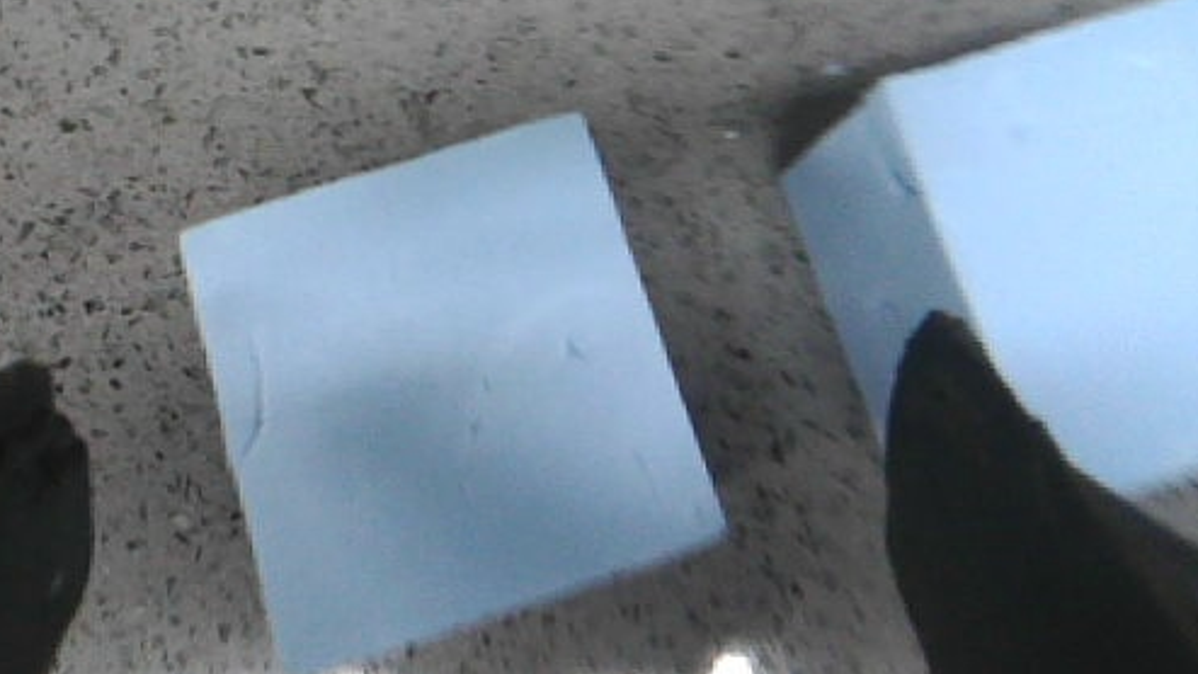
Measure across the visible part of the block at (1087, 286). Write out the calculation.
Real size ≈ 6.1 cm
Edge pixels: (1016, 45), (1148, 489)
Size in the image = √((1148 - 1016)² + (489 - 45)²) = 463 px
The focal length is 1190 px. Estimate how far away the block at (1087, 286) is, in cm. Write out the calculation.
Depth = focal length · real size / size in the image = 1190 · 6.1 / 463 = 15.7 cm
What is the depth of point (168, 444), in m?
0.209
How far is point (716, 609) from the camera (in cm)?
20.7
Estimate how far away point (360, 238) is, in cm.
15.9
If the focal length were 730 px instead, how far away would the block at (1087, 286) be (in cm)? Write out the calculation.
Depth = focal length · real size / size in the image = 730 · 6.1 / 463 = 9.6 cm
